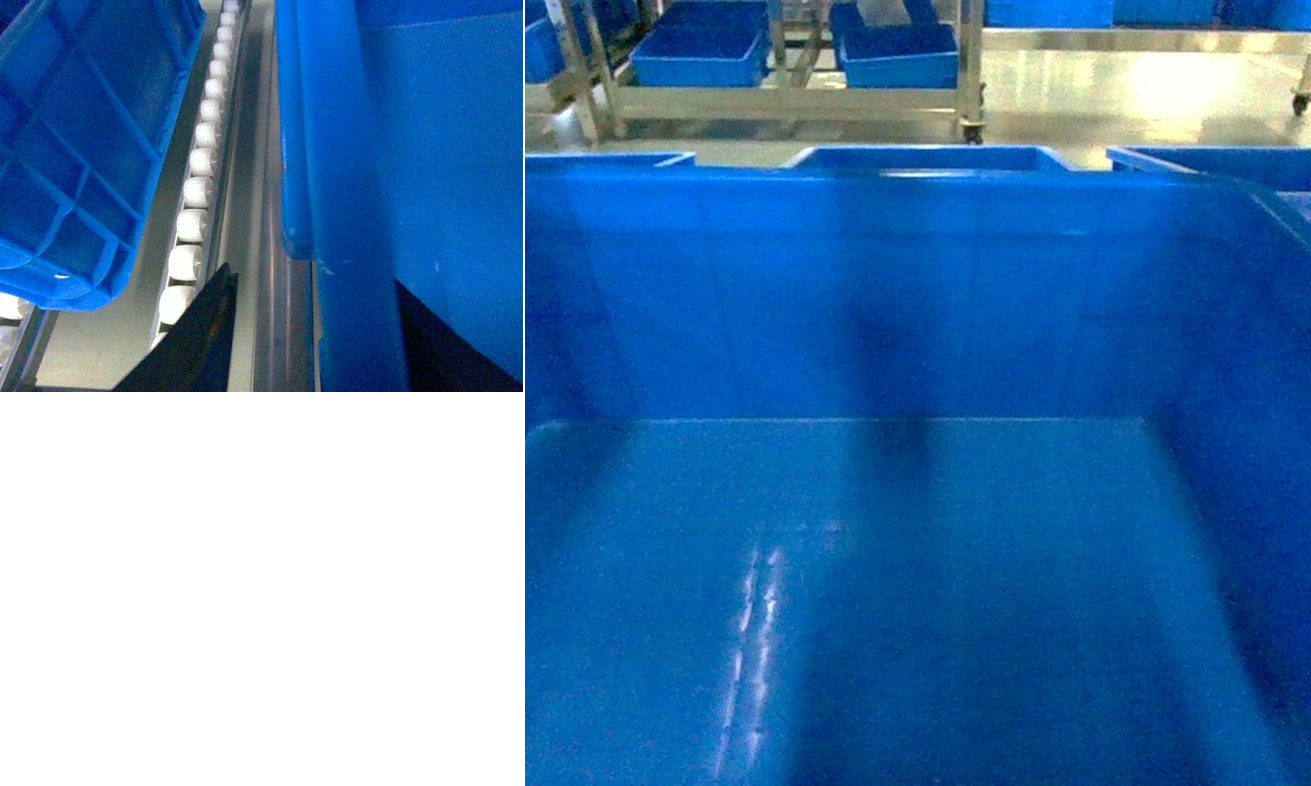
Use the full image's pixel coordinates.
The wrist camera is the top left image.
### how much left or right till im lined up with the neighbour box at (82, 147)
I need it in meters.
0.13 meters left.

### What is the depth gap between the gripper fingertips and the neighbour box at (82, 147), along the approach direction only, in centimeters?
Approx. 13 centimeters.

